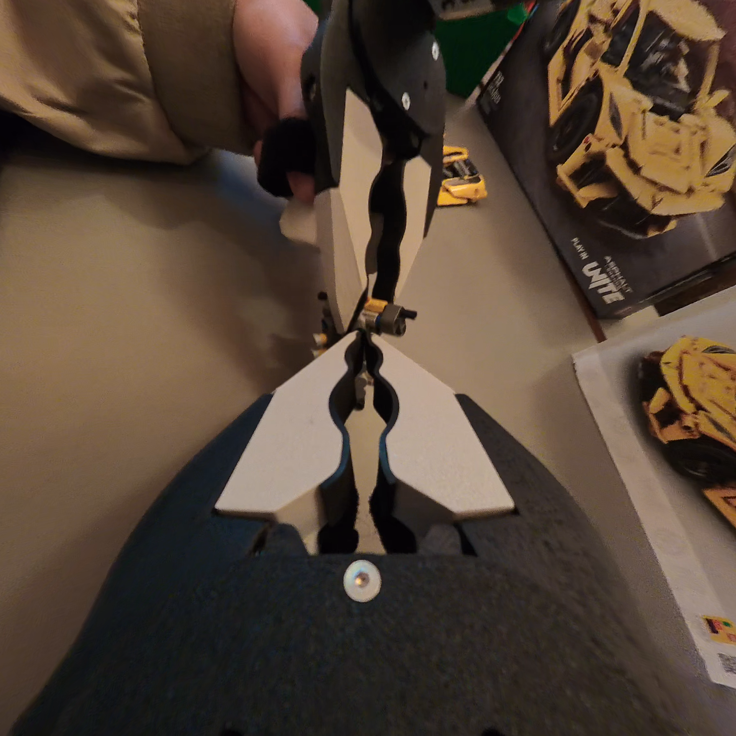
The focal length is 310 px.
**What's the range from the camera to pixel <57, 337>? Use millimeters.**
around 157 mm

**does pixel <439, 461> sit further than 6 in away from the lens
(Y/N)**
N

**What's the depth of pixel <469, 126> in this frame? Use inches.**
around 17 in

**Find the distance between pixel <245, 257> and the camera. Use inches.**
around 9 in

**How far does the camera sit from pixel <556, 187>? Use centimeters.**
around 39 cm

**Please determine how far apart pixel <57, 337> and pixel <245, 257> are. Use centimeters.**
around 11 cm

